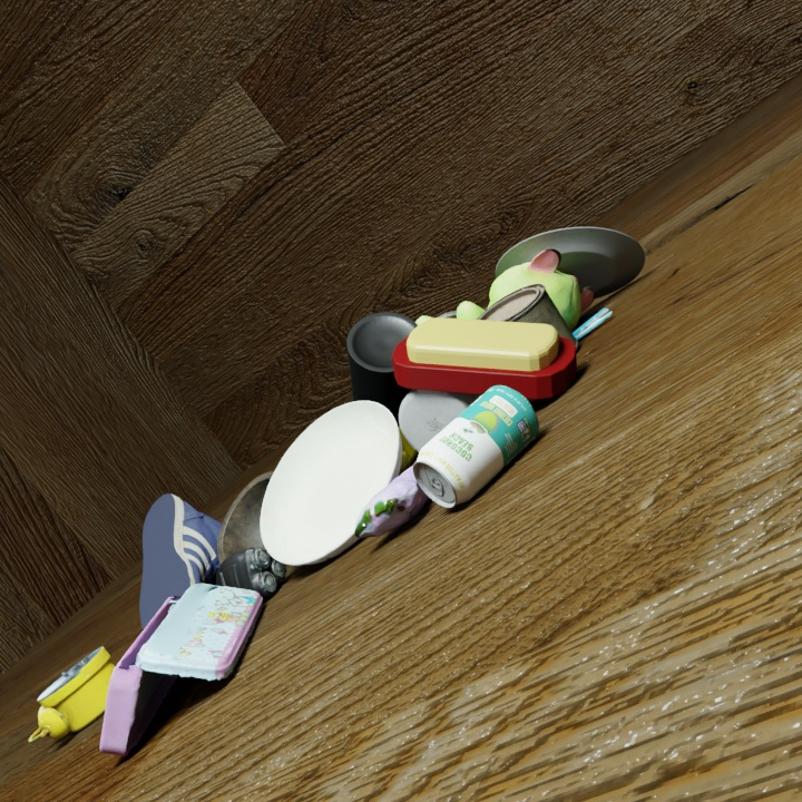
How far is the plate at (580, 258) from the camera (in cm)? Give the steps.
Opposite edges: (512, 246), (641, 270)
Real span: about 15.7 cm
Span in pixels = sqrt((641 - 512)^2 + (270 - 246)^2) = 131 px
Focal length: about 1020 px
Distance = focal length * real span / span in pixels = 1020 * 15.7 / 131 = 122.2 cm
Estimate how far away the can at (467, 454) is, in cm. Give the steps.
Opposite edges: (423, 493), (526, 398)
Real span: about 11.0 cm
Span in pixels = sqrt((526 - 423)^2 + (493 - 398)^2) = 140 px
Distance = focal length * real span / span in pixels = 1020 * 11.0 / 140 = 80.1 cm
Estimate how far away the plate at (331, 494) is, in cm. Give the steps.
Opposite edges: (380, 403), (280, 562)
Real span: about 18.6 cm
Span in pixels = sqrt((380 - 280)^2 + (562 - 403)^2) = 188 px
Distance = focal length * real span / span in pixels = 1020 * 18.6 / 188 = 100.9 cm
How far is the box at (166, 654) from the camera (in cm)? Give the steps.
Opposite edges: (240, 587), (108, 753)
Real span: about 18.4 cm
Span in pixels = sqrt((240 - 108)^2 + (753 - 587)^2) = 212 px
Distance = focal length * real span / span in pixels = 1020 * 18.4 / 212 = 88.5 cm
